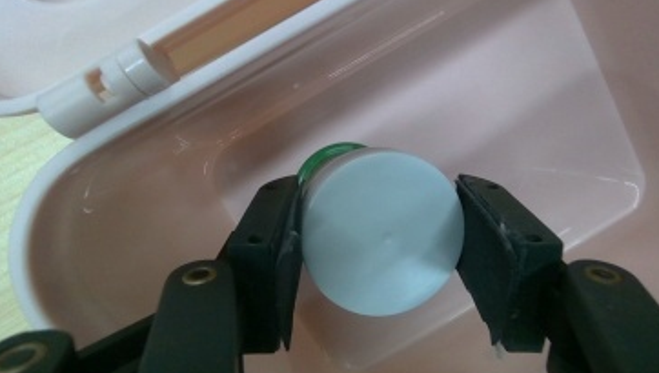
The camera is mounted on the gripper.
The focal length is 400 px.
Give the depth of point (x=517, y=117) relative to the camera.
Around 20.1 cm.
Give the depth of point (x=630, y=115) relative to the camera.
Around 20.0 cm.
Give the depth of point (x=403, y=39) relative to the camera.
Around 18.9 cm.
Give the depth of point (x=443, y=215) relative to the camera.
Around 9.5 cm.
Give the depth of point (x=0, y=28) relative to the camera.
Around 8.4 cm.
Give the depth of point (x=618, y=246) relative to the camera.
Around 20.2 cm.
